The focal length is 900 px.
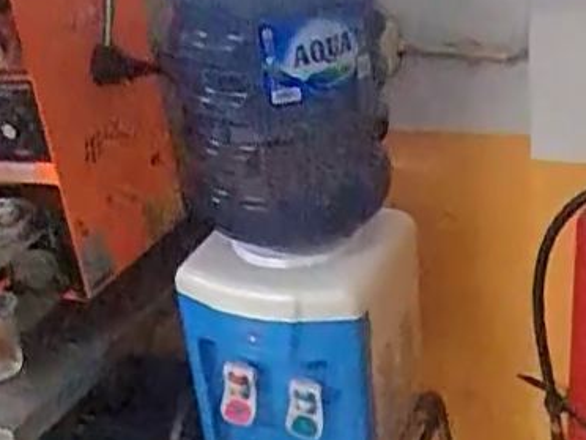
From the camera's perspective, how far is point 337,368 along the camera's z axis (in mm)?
1188

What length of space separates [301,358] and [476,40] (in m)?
0.521

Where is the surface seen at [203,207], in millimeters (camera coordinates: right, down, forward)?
(-133, -19, 1342)

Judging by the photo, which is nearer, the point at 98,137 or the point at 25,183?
the point at 25,183

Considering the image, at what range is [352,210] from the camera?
123.3 centimetres

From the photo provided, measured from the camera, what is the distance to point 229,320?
1.219 metres

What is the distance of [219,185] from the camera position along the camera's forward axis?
1300mm

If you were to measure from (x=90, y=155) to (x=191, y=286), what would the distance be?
12.25 inches

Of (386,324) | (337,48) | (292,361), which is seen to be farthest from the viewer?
(386,324)

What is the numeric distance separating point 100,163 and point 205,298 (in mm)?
323

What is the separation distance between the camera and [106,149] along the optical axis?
4.530ft

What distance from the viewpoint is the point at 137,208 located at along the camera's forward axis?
4.594 feet

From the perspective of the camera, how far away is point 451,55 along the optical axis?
138.7 cm

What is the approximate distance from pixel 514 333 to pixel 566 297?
35.6 centimetres

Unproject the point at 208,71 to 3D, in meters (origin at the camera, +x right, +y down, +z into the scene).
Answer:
(-0.111, -0.195, 1.176)

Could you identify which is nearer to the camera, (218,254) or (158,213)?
(218,254)

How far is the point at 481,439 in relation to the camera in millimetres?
1646

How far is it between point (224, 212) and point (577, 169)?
509mm

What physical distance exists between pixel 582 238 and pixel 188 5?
1.899 ft

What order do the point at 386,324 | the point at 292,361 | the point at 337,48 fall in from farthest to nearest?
the point at 386,324 > the point at 292,361 > the point at 337,48

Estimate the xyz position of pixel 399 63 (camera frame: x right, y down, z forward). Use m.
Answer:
(0.183, -0.268, 1.540)

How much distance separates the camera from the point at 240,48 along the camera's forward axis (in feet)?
3.609
